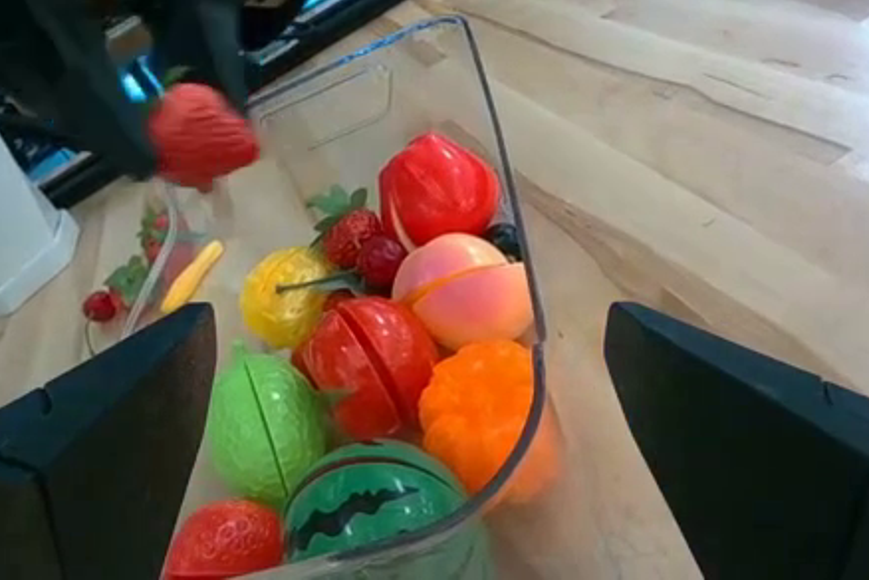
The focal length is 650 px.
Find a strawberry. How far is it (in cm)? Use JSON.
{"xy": [381, 253], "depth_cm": 29.1}
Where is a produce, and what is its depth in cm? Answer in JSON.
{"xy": [439, 183], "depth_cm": 29.9}
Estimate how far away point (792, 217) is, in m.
0.26
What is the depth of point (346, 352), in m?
0.24
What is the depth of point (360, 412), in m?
0.23
